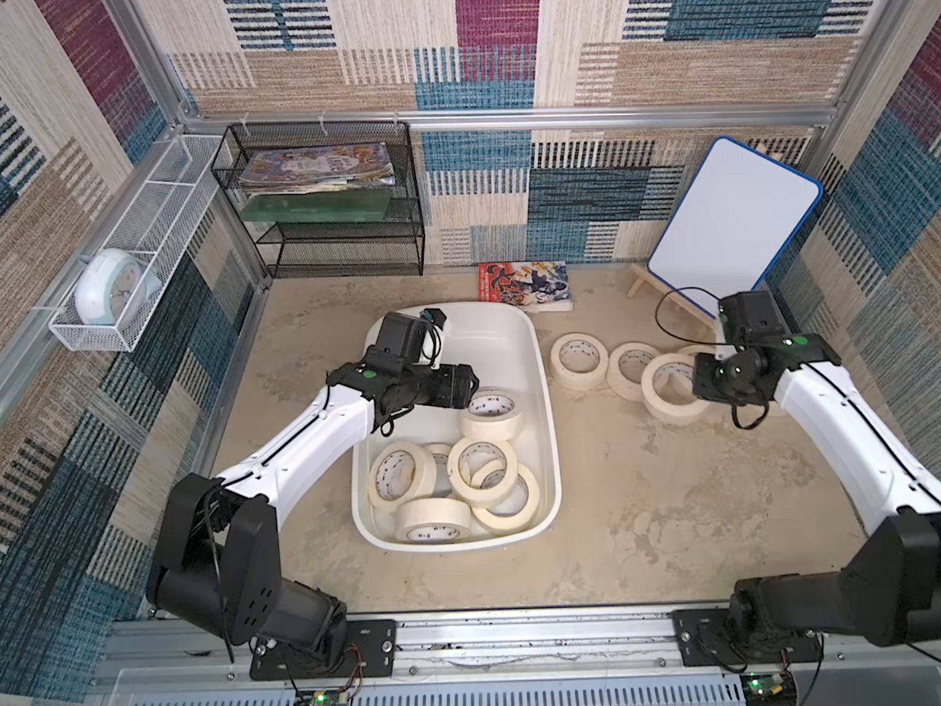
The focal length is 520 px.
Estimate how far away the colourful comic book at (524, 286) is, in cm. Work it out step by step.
Real span ≈ 21.1 cm
Edge pixels: (477, 286), (571, 286)
Span in the image = 571 - 477 = 94 px
Depth = focal length × real span / span in the image = 520 × 21.1 / 94 = 116.7 cm
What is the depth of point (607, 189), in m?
1.131
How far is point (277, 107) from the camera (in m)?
0.954
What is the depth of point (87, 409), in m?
0.736
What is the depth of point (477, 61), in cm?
90.2
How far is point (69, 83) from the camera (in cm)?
71.6
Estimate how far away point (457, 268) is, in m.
1.271
